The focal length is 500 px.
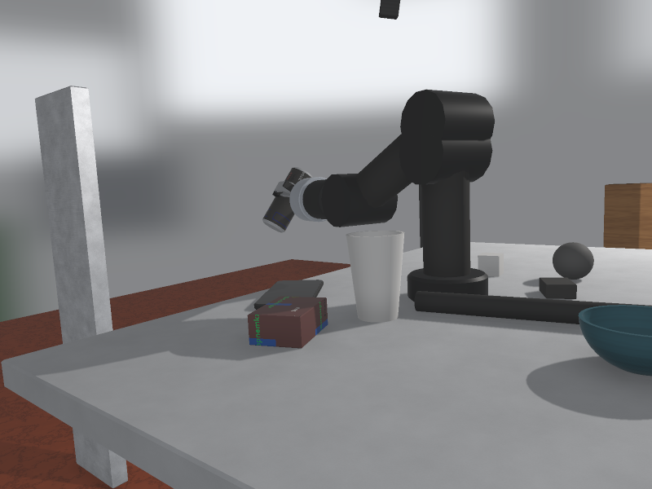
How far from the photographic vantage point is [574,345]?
1.536 ft

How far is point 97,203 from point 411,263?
119.0 centimetres

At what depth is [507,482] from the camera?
26.5 cm

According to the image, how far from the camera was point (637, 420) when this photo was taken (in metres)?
0.324

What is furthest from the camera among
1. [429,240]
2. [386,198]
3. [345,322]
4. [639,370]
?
[386,198]

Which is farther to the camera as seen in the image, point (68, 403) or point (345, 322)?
point (345, 322)

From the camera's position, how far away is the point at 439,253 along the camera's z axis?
64.2 cm

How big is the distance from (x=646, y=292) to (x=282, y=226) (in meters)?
0.633

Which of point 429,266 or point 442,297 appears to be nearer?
point 442,297

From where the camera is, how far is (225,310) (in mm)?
662

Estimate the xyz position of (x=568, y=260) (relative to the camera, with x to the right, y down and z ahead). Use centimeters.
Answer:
(35.9, 2.4, 73.3)

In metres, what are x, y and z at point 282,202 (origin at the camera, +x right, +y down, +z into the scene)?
(-0.089, -0.086, 1.012)

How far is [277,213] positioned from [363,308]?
0.472m

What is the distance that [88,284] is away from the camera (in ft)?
5.526

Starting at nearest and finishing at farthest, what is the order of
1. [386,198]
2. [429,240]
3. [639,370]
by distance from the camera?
[639,370] < [429,240] < [386,198]

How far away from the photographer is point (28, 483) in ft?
5.976

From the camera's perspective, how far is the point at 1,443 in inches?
83.74

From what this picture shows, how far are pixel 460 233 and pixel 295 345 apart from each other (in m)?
0.272

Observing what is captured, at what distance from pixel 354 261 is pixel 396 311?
0.079m

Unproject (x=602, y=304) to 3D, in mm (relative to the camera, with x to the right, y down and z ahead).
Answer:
(288, 62, 516)

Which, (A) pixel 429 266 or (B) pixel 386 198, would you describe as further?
(B) pixel 386 198

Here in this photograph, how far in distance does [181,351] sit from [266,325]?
0.090 meters

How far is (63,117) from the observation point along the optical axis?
1.645 metres
